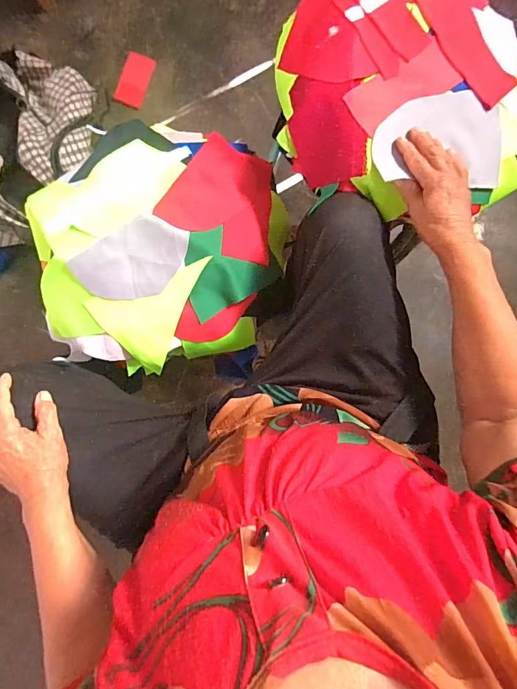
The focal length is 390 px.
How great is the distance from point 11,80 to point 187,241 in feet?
2.155

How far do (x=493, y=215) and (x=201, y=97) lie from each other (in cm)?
79.9

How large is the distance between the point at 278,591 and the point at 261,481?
9.8cm

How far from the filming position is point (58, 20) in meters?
0.899

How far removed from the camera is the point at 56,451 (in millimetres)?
461

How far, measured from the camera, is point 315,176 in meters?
0.518

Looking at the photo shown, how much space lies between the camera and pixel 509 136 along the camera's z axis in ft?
1.654

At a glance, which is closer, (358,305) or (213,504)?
(213,504)

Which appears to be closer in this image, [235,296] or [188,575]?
[188,575]

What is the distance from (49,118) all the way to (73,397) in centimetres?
68.9

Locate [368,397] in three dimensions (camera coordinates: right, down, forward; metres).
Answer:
(0.132, 0.063, 0.477)

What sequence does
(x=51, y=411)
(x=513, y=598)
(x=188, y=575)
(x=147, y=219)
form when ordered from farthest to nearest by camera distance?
(x=147, y=219), (x=51, y=411), (x=188, y=575), (x=513, y=598)

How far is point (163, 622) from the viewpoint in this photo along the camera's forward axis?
0.252m

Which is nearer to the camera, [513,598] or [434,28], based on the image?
[513,598]

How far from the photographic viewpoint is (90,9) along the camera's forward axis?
911 millimetres

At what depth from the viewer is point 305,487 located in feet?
0.931

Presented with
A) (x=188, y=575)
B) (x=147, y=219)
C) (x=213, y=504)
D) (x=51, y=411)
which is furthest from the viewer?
(x=147, y=219)

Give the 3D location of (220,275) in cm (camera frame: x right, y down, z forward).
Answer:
(-5.6, -10.1, 57.3)

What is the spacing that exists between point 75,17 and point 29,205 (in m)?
0.660

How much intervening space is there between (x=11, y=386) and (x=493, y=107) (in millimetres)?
699

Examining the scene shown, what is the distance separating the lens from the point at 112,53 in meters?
0.931

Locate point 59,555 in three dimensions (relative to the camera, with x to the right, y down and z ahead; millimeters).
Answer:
(-206, 218, 420)

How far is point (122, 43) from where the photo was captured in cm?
93.1
